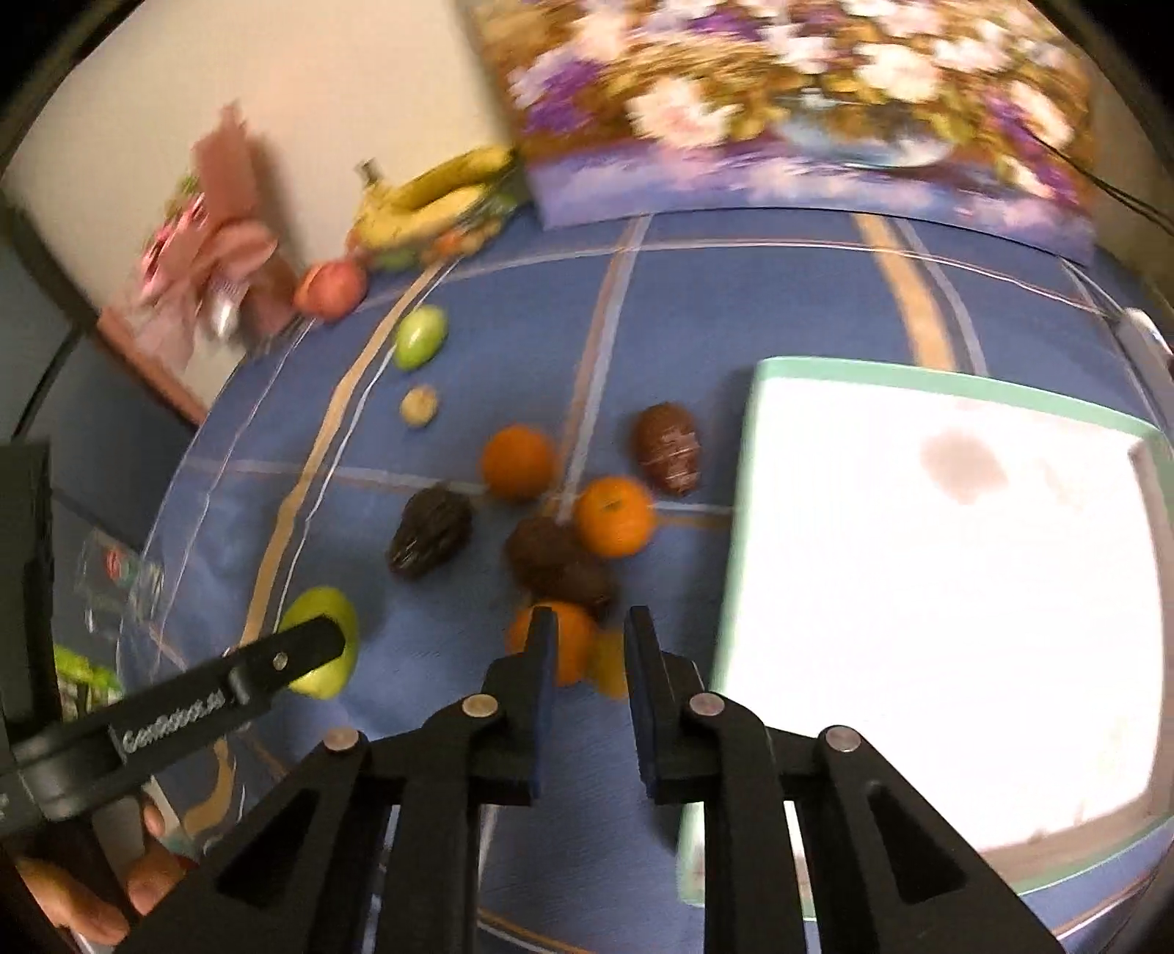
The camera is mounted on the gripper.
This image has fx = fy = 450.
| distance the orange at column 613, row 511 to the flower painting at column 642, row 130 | 33.1 centimeters |
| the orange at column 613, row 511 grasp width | 3.3 centimeters |
